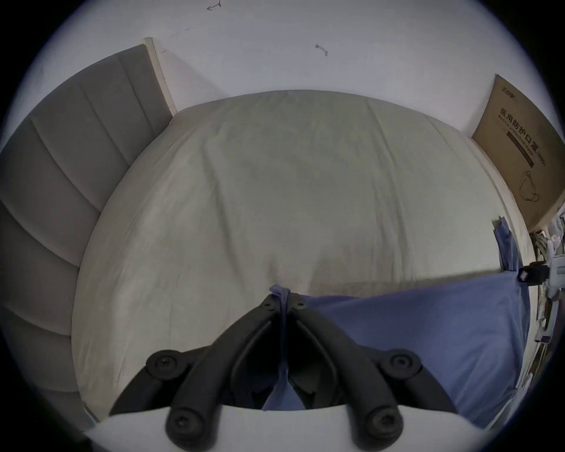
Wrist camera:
Given the surface at (209, 89) and the surface at (152, 329), return the one closer to the camera.
The surface at (152, 329) is nearer the lens.
Depth comparison between the surface at (364, 220) and the surface at (386, 301): which is farther?
Farther: the surface at (364, 220)
Is the surface at (296, 151) more in the foreground than the surface at (275, 113)?
yes
